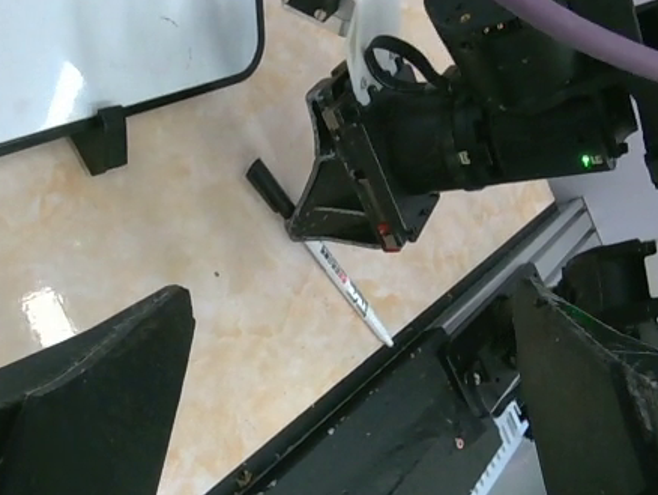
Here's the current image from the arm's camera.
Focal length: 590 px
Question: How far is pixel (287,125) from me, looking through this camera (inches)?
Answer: Approx. 16.6 in.

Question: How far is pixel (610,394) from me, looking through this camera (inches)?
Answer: Approx. 3.4 in.

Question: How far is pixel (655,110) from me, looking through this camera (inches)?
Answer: Approx. 8.8 in.

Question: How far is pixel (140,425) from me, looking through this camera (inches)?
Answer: Approx. 4.4 in.

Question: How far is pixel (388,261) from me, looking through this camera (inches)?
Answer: Approx. 18.2 in.

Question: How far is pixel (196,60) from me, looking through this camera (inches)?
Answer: Approx. 12.8 in.

